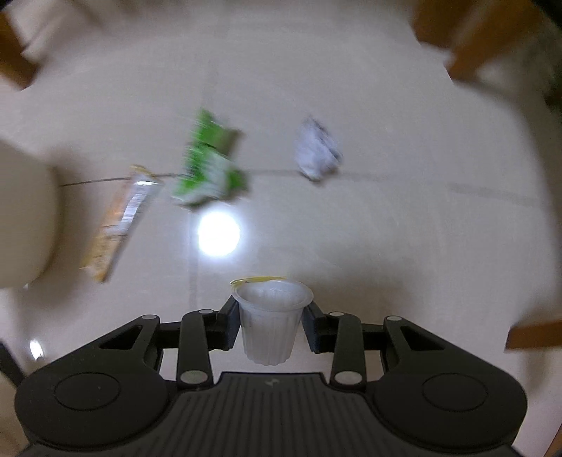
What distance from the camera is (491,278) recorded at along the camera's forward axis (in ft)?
0.554

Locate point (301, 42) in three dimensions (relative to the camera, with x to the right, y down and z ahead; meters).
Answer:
(0.017, -0.203, 0.208)

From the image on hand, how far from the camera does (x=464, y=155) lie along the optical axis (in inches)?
6.91

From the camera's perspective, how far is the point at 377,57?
191 millimetres

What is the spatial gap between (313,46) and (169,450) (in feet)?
0.958

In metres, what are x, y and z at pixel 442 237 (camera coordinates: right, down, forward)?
(0.125, -0.004, 0.182)

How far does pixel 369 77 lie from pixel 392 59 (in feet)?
0.117

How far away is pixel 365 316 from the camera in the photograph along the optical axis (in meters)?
0.197

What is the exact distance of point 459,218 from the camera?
0.178 m

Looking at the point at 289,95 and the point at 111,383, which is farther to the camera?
the point at 289,95

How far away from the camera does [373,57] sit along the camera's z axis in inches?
7.56

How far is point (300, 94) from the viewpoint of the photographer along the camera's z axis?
20.9 cm

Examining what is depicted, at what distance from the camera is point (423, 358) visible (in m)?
0.060

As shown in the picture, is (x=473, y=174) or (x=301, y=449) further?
(x=473, y=174)

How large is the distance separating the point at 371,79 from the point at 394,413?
0.796 ft

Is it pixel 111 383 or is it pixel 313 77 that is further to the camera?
pixel 313 77

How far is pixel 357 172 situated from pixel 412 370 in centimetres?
17.0

